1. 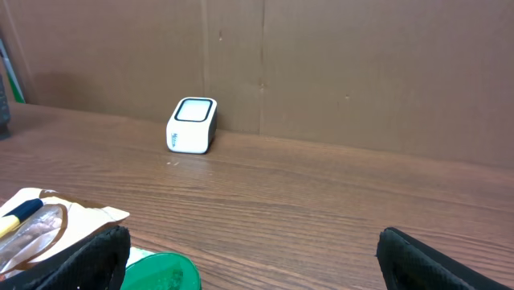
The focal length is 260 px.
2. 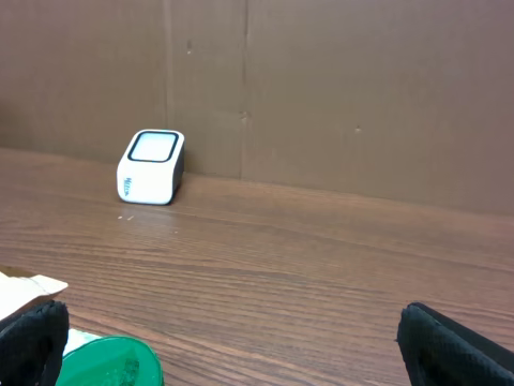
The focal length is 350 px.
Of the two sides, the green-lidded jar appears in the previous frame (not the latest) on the left.
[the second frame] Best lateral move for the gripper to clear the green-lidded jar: right.
